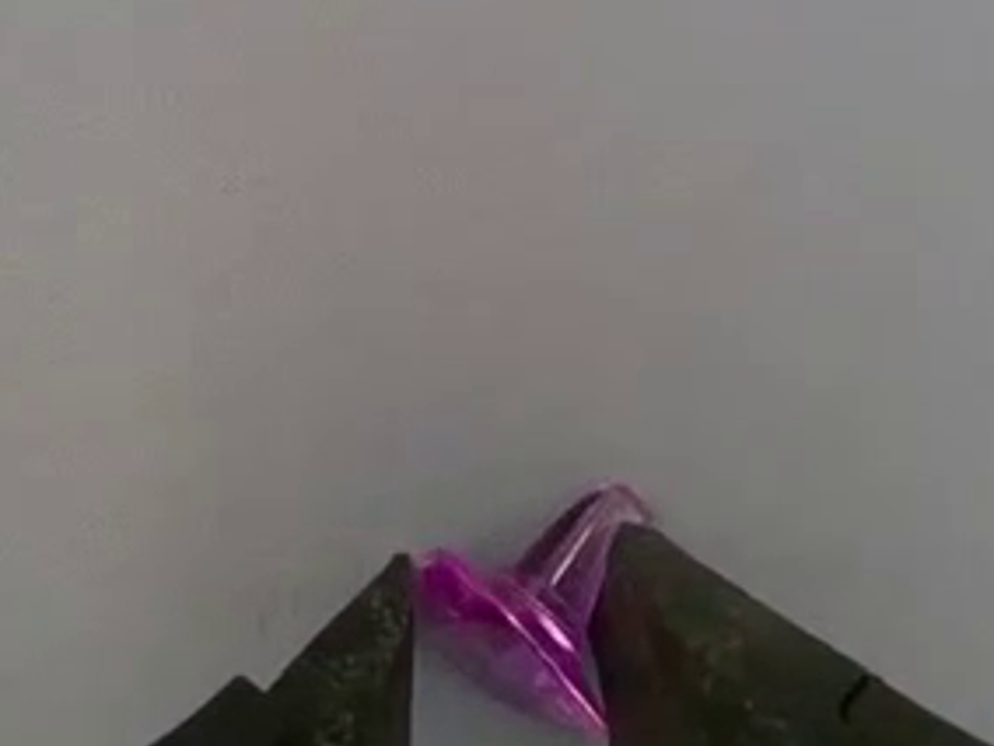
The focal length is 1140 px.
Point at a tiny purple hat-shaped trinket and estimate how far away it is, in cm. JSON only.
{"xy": [509, 618], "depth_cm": 9.2}
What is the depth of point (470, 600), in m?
0.093
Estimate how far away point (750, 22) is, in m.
0.103
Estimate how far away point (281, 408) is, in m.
0.100
